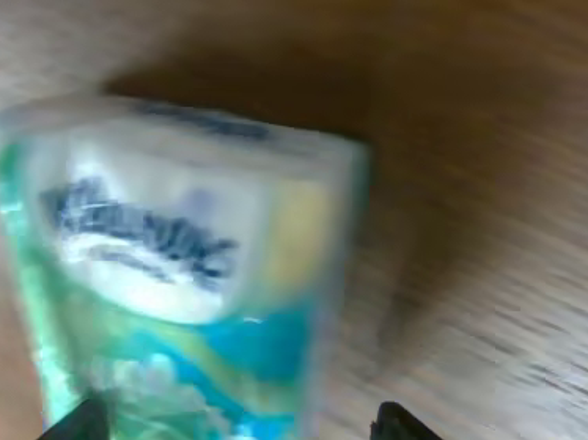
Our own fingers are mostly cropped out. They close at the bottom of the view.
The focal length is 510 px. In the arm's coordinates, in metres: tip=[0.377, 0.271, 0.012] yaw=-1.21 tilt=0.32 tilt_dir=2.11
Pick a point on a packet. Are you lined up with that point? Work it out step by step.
Packet: pixel (175, 205)
Where the gripper would land: (238, 427)
Error right in the image ≈ -0.007 m
Error up in the image ≈ 0.046 m
Image right, in the arm's axes = (cos(yaw), sin(yaw)) = (cos(-1.21), sin(-1.21)) = (0.353, -0.936)
Image up, in the arm's axes = (-sin(yaw), cos(yaw)) = (0.936, 0.353)
Move = error right × image right + error up × image up = -0.007 × (0.353, -0.936) + 0.046 × (0.936, 0.353) = (0.041, 0.023) m
New position = tip + move = (0.377, 0.271) + (0.041, 0.023) = (0.418, 0.294) m
Length of the move = √(0.041² + 0.023²) = 0.047 m
Lined up (within 0.02 m)? 0.047 ≥ 0.02, so no
